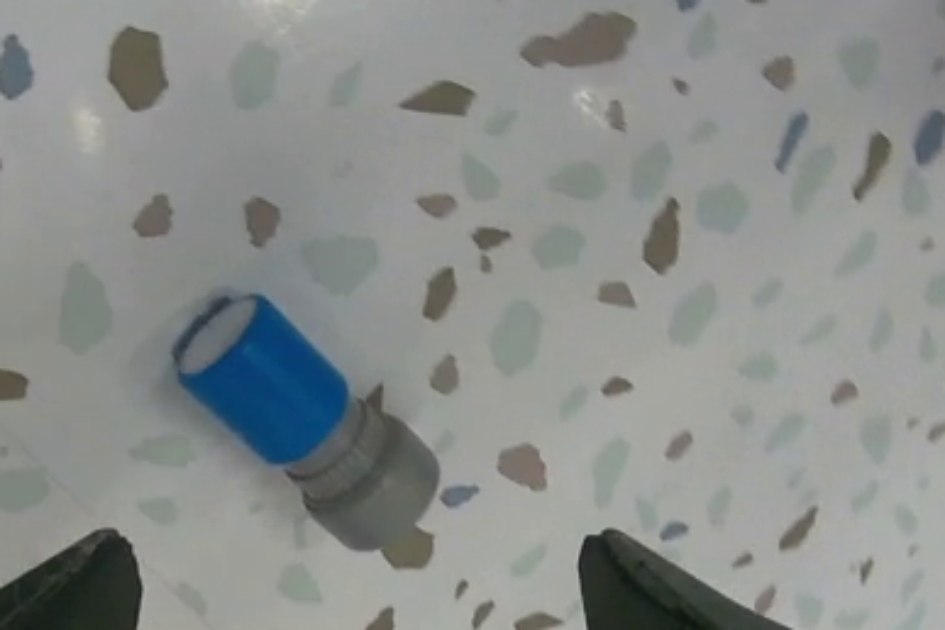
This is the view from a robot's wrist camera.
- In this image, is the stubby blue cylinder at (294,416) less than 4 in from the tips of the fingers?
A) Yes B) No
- A) Yes
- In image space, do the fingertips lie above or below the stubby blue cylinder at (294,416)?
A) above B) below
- B) below
